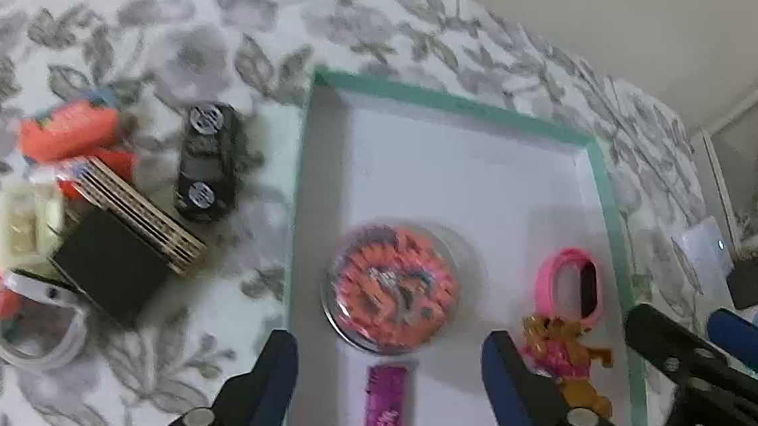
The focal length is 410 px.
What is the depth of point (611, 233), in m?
0.278
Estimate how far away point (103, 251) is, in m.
0.157
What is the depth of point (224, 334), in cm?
19.6
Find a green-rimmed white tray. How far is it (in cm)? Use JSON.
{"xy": [605, 190], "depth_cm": 28.9}
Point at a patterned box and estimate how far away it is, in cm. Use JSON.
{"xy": [147, 216], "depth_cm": 18.1}
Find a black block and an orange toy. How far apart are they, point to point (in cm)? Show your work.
Black block: pixel (111, 259), depth ≈ 15.9 cm
Orange toy: pixel (392, 287), depth ≈ 20.6 cm
Difference across the image ≈ 13.1 cm
Depth difference = 20.6 - 15.9 = 4.7 cm
Distance = √(difference across the image² + depth difference²) = √(13.1² + 4.7²) = 13.9 cm
